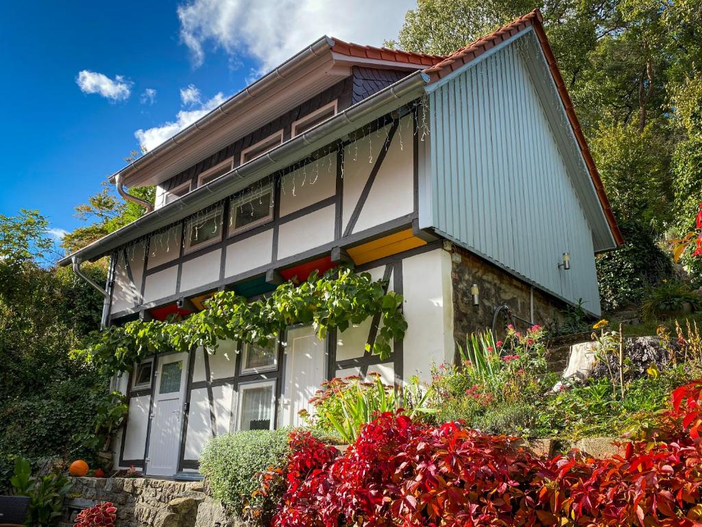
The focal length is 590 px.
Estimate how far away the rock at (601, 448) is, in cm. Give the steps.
Edge pixels: (575, 444), (621, 441)
Actual span ~ 31.5 cm
Span in pixels = sqrt((621 - 575)**2 + (444 - 441)**2) = 46 px
Depth = focal length * actual span / span in pixels = 590 * 31.5 / 46 = 404.0 cm
